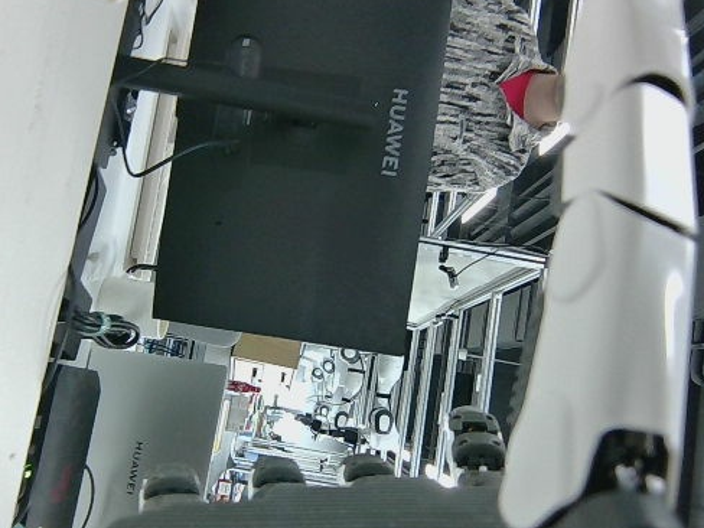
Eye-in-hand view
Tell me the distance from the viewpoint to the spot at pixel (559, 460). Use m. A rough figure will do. 0.10 m
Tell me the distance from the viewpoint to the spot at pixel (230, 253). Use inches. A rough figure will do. 32 in
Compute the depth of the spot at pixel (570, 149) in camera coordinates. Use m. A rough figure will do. 0.12 m
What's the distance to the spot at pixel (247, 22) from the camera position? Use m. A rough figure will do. 0.84 m
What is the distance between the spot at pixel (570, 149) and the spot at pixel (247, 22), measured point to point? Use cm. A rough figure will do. 79 cm
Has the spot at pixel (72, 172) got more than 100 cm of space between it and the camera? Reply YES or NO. NO
